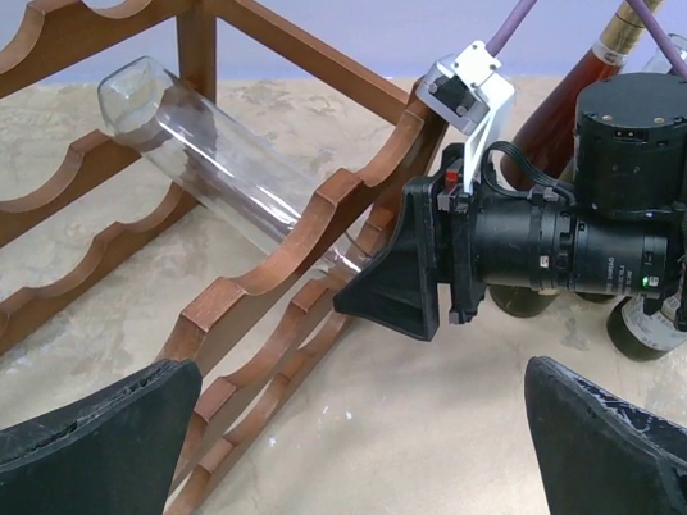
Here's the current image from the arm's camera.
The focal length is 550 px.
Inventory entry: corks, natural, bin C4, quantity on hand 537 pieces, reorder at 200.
Q: Let me know the depth of the wine bottle located at (221, 176). Give it in millimetres.
A: 398mm
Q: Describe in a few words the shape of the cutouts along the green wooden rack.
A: The rack is brown; its cutouts are curved.
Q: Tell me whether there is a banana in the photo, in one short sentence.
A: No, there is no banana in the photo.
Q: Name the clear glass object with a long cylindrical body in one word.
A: Bottle
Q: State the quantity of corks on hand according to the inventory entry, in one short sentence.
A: There are 537 pieces on hand.
